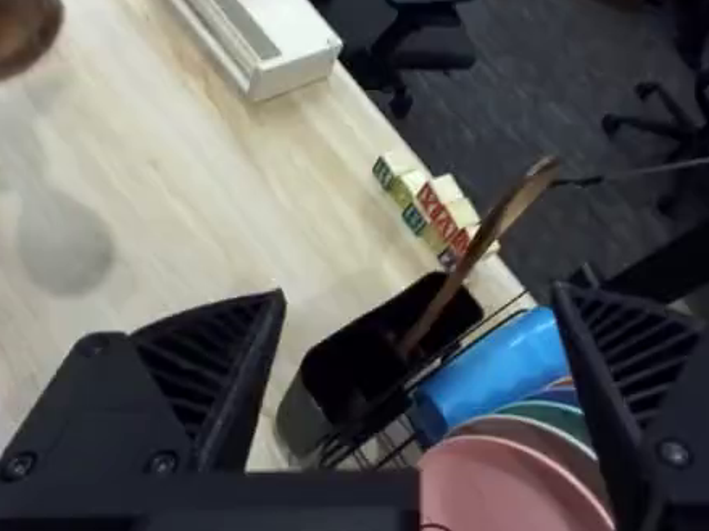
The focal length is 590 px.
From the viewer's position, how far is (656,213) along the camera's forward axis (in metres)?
2.236

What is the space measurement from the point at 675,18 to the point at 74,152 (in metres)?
3.512

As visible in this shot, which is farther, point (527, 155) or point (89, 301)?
point (527, 155)

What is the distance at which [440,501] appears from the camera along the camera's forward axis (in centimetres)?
46.0

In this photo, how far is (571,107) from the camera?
2343 mm

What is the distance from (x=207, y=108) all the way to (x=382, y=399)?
0.355 m

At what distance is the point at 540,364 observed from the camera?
19.65 inches

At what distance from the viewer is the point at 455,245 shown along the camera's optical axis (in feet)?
1.947

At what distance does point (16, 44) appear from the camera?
30.9cm

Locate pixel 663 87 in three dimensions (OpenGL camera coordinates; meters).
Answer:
(1.377, 0.797, -2.498)

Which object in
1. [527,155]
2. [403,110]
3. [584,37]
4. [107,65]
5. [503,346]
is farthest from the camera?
[584,37]

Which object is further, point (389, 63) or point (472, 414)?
point (389, 63)

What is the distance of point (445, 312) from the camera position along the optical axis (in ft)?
1.619

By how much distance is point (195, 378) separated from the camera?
145 millimetres

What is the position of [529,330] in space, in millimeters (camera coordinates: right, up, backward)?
(156, -59, -517)

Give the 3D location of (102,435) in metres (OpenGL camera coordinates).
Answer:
(-0.049, -0.033, -0.122)

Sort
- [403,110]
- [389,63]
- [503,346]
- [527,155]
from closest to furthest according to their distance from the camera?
[503,346] < [389,63] < [403,110] < [527,155]

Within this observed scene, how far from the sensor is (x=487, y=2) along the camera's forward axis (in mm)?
2468

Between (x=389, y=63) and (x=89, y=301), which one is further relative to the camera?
(x=389, y=63)

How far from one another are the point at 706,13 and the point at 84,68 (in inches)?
139.30

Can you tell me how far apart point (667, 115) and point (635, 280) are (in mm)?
1349

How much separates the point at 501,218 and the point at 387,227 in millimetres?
227
